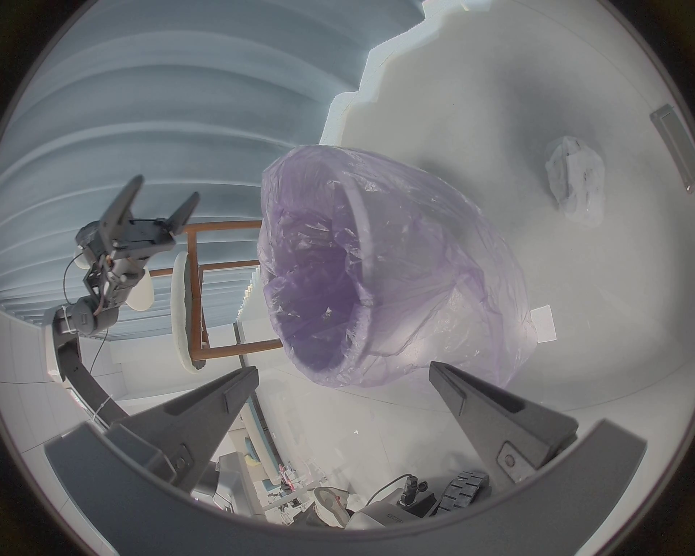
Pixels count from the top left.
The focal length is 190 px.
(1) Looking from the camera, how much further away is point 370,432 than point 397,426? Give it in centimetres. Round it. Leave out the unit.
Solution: 8
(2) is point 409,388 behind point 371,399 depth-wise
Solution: no
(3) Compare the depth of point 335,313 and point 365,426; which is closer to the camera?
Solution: point 335,313
